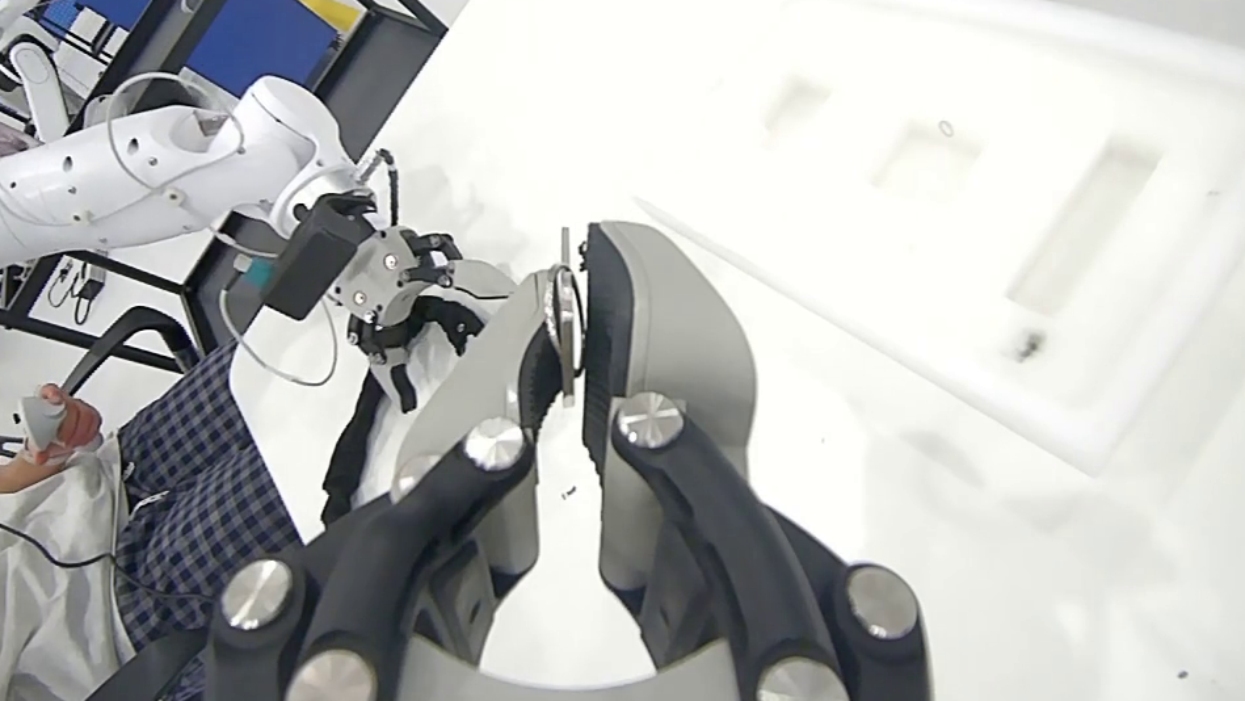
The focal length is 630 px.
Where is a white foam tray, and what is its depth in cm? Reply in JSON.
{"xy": [1022, 196], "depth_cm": 31.1}
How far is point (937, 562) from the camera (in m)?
0.300
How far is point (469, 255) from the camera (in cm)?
57.2
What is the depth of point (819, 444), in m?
0.352
